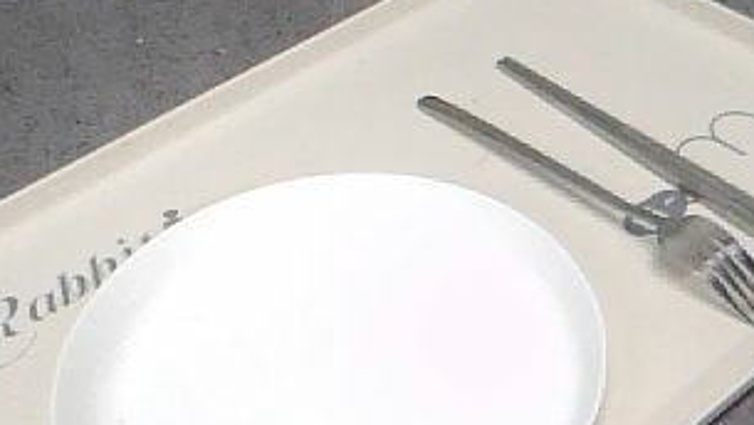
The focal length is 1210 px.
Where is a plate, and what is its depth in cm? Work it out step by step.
Pixel: (344, 361)
Endpoints: (55, 386), (604, 386)
Apparent span = 604 - 55 = 549 px
Real span ≈ 18.0 cm
Distance = focal length · real span / apparent span = 1210 · 18.0 / 549 = 39.7 cm
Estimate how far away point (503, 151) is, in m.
0.498
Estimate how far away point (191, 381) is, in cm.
41.7
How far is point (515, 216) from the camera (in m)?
0.441
